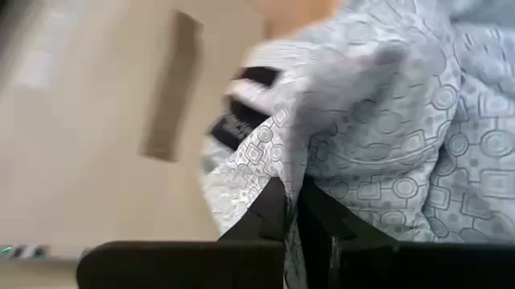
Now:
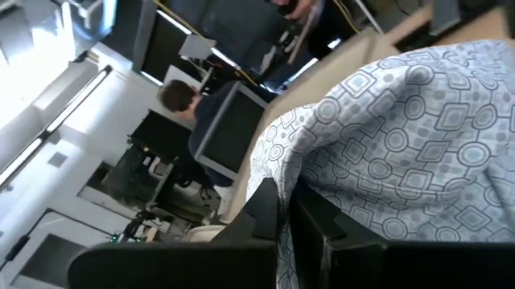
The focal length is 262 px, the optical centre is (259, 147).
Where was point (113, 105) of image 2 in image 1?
out of view
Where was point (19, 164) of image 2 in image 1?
out of view
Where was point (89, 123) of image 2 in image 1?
out of view
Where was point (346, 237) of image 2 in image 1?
on the gripper
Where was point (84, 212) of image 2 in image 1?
out of view
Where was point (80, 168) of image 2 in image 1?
out of view
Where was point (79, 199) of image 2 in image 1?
out of view
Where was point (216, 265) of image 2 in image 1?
on the gripper
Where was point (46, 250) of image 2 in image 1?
out of view
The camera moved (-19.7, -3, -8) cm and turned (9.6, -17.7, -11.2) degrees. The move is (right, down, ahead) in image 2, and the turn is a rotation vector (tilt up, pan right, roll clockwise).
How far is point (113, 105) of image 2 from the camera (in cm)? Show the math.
Same point in image 1: out of view, so can't triangulate
Estimated depth ≈ 330.9 cm
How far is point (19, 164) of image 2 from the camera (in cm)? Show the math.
Same point in image 1: out of view, so can't triangulate
Estimated depth ≈ 273.5 cm
